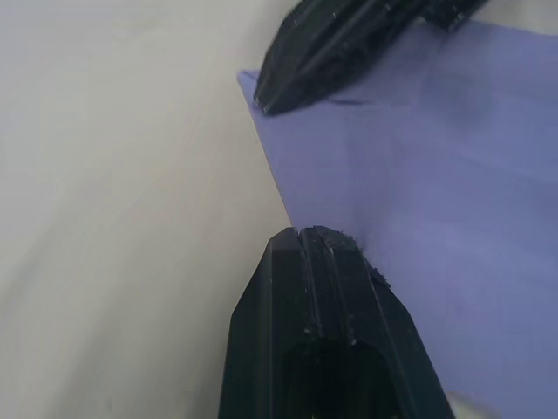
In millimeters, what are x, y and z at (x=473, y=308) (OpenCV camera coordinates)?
(49, 25, 85)

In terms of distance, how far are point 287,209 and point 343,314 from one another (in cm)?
4.7

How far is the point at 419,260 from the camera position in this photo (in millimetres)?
91

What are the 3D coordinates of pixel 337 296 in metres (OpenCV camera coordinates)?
(0.010, 0.016, 0.062)

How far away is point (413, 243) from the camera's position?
0.093 meters

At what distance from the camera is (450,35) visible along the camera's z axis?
12.7 cm

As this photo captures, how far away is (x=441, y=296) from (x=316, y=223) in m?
0.038

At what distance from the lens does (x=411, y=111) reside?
114mm

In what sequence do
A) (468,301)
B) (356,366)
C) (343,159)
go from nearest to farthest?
(356,366) < (468,301) < (343,159)

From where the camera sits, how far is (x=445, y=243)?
3.62 inches

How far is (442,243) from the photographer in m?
0.092

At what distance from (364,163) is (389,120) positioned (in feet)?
0.066

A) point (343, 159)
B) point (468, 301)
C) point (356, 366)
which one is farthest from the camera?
point (343, 159)

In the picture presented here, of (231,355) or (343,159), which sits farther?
(343,159)

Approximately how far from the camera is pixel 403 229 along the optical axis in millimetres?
95

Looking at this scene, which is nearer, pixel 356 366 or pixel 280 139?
pixel 356 366

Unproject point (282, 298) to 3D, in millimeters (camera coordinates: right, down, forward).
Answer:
(1, 16, 59)

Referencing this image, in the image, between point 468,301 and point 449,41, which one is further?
point 449,41

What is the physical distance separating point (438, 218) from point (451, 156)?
0.072 ft

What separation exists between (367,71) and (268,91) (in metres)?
0.036

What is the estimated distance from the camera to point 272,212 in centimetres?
10.9

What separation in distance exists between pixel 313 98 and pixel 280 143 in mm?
20

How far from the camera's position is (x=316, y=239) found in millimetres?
76
